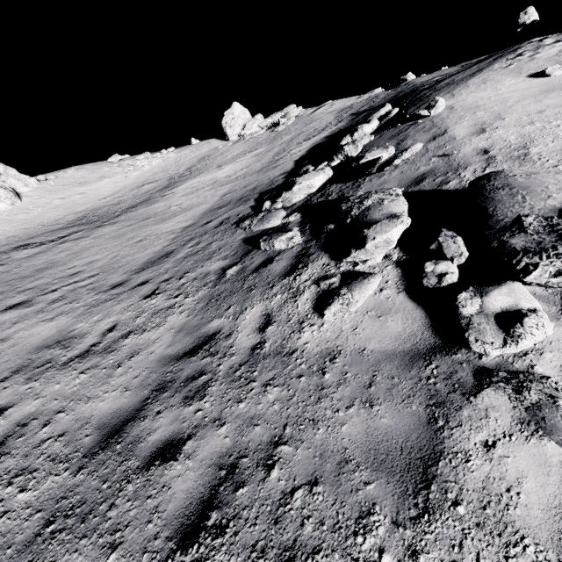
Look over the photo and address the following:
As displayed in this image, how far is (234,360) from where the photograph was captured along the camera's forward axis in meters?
4.70

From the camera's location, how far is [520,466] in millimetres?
2432

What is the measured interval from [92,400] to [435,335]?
5629mm

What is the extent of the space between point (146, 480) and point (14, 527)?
171cm

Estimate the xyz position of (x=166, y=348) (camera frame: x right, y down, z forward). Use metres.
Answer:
(-2.31, 1.35, 5.65)

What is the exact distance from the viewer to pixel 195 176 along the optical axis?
2133 cm

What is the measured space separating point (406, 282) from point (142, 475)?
452cm

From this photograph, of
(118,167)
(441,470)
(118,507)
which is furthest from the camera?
(118,167)

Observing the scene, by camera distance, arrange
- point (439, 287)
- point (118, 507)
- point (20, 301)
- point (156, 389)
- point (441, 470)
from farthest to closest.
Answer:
1. point (20, 301)
2. point (156, 389)
3. point (439, 287)
4. point (118, 507)
5. point (441, 470)

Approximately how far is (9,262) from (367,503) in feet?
64.9

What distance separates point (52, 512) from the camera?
3.43 meters

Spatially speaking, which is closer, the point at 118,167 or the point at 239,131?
the point at 239,131

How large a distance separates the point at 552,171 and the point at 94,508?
7.46m

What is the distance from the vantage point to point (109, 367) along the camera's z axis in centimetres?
557

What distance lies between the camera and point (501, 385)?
9.73 feet

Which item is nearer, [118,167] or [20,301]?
[20,301]

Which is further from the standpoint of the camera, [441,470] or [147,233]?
[147,233]

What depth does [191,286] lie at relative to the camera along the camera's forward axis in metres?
7.32

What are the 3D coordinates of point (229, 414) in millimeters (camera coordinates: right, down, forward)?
(-698, 1808, 3818)

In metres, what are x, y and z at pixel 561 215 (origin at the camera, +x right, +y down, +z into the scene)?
(3.50, -0.82, 3.50)

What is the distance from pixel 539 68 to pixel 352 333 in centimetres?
1214

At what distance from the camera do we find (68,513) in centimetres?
335

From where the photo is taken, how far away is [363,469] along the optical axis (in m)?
2.75
